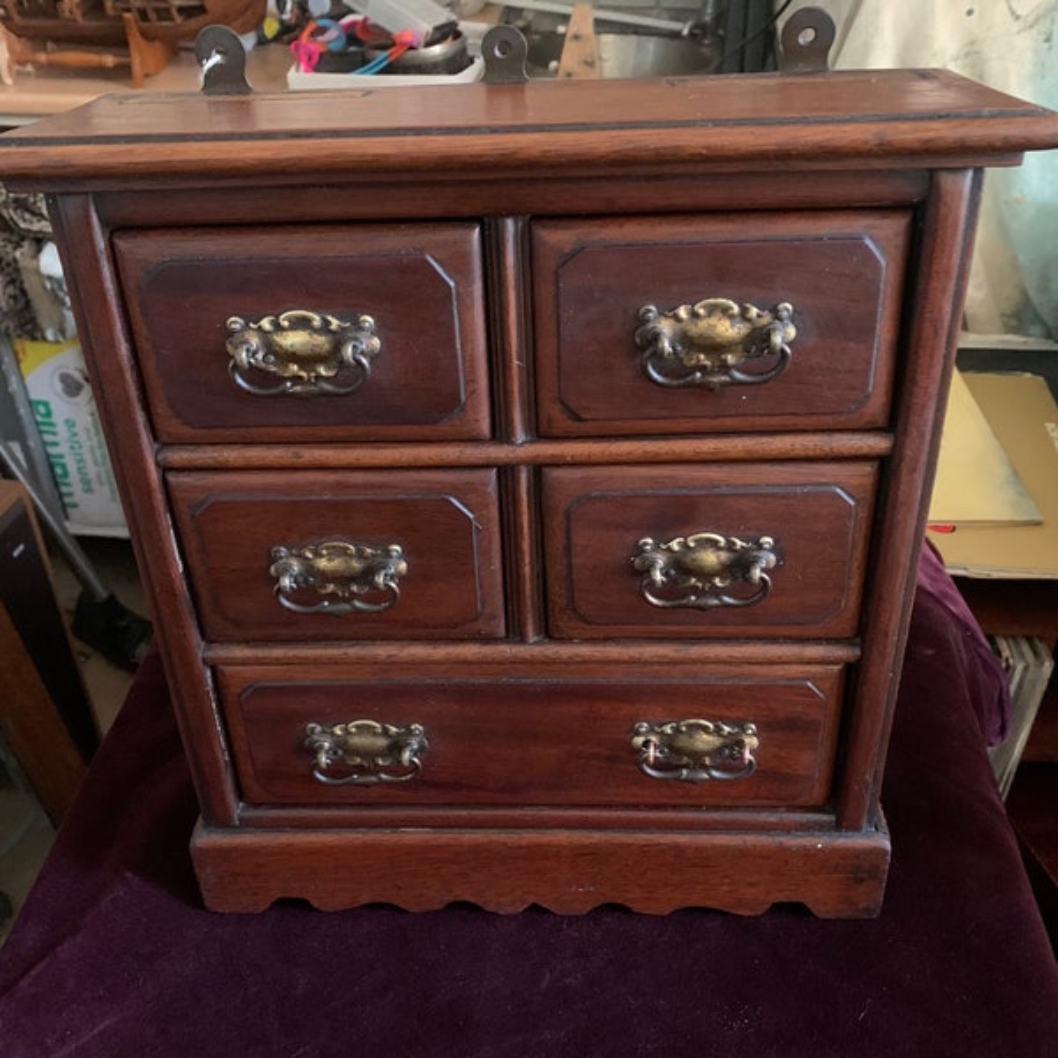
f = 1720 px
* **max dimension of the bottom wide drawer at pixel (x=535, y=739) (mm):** 255
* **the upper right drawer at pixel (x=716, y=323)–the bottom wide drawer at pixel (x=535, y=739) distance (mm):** 207
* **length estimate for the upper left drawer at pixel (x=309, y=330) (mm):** 132
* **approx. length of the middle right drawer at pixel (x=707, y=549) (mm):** 127
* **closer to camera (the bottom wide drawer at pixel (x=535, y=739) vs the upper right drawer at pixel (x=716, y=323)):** upper right drawer
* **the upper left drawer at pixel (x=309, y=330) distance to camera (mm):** 638
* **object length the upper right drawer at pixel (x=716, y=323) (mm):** 134
